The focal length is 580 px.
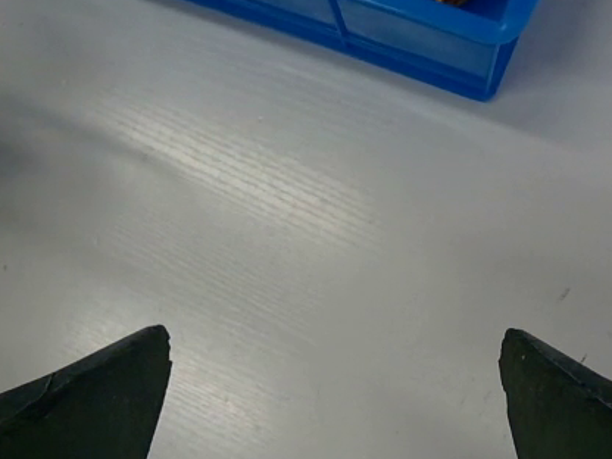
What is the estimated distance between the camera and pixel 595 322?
0.950 feet

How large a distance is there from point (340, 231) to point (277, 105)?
8.4 cm

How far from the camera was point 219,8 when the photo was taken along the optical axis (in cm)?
35.7

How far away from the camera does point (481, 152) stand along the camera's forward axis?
12.39 inches

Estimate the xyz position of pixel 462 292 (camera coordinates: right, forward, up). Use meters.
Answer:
(0.085, 0.308, -0.034)

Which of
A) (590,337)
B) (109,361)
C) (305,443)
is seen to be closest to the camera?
(109,361)

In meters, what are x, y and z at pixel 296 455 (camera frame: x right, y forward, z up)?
(-0.005, 0.317, -0.127)

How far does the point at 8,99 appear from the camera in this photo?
388 millimetres

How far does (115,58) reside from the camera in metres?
0.374

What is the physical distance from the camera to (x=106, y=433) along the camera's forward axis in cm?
11.4

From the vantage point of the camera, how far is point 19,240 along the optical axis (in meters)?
0.374

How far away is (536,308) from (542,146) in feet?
0.288

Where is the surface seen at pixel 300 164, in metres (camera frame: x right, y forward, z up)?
(-0.002, 0.338, 0.037)

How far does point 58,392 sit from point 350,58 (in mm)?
278

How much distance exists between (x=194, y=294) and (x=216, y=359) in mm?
40

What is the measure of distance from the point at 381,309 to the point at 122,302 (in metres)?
0.155

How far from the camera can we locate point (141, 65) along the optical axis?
0.369m

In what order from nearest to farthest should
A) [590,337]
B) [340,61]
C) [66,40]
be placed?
1. [590,337]
2. [340,61]
3. [66,40]

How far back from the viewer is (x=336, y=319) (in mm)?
322

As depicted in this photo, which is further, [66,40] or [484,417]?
[66,40]

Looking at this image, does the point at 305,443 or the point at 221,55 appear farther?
the point at 221,55

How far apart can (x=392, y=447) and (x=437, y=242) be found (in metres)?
0.115

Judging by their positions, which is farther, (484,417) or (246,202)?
(246,202)
